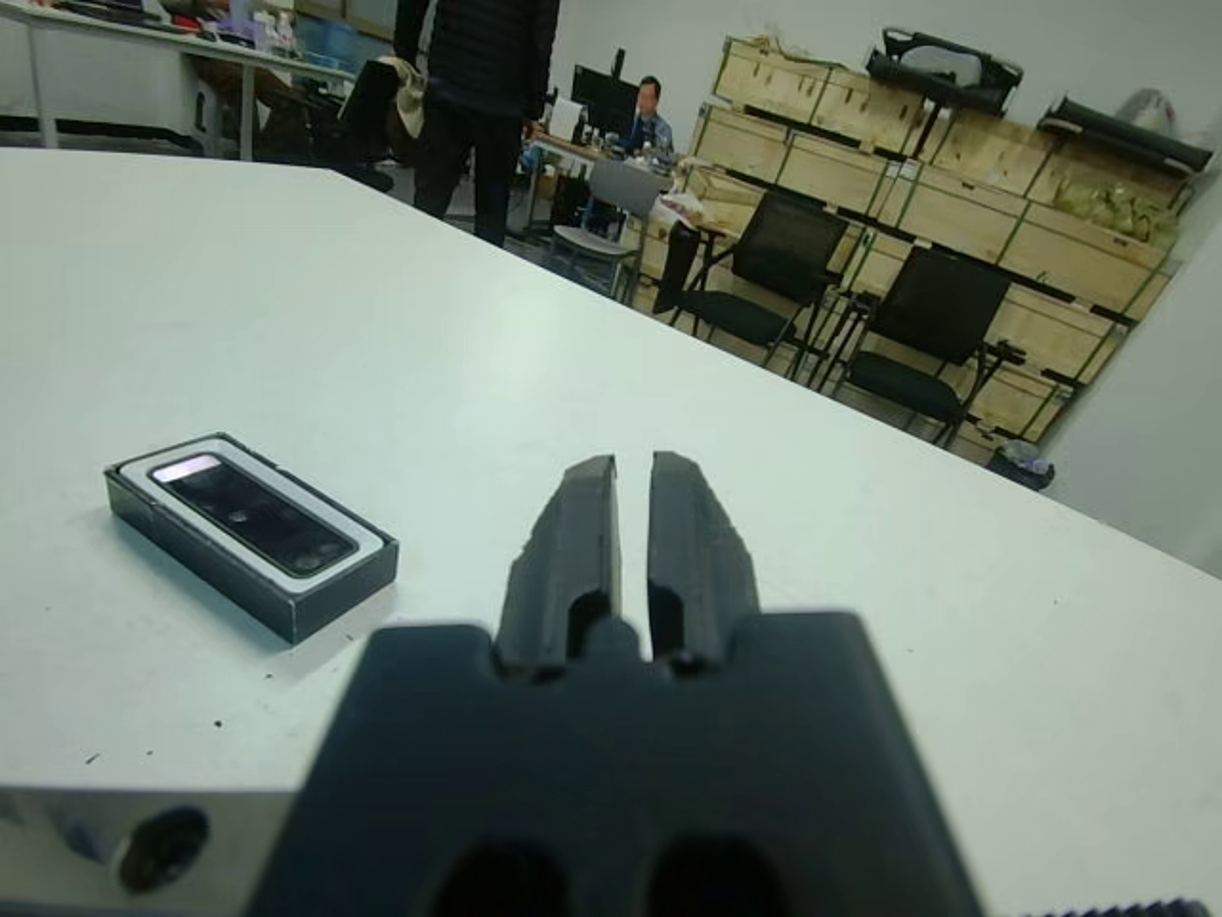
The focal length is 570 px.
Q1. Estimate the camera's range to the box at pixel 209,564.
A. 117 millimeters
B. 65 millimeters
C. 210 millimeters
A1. C. 210 millimeters

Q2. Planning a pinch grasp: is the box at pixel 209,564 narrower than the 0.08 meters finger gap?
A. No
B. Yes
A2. B. Yes

